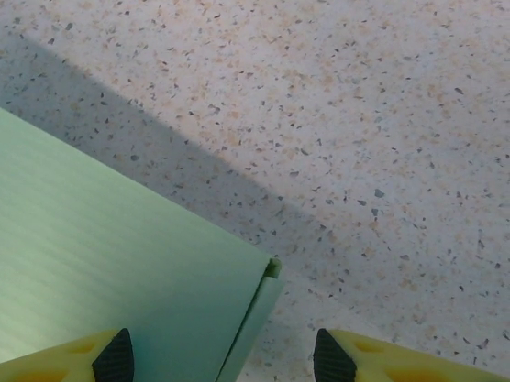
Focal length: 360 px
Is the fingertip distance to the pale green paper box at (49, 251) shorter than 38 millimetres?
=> No.
